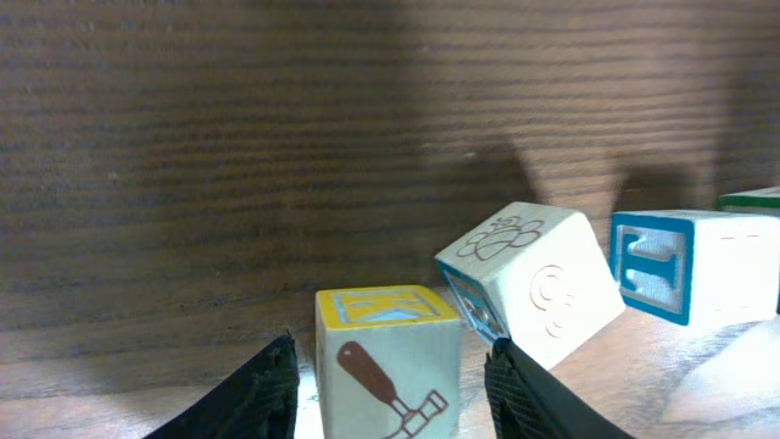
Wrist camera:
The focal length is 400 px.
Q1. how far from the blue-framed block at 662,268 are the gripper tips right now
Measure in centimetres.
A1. 8.4 cm.

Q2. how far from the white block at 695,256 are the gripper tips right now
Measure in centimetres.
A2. 8.5 cm.

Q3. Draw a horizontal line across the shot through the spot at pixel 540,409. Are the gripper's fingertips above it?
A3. Yes.

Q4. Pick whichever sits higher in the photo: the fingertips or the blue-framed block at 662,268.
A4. The blue-framed block at 662,268.

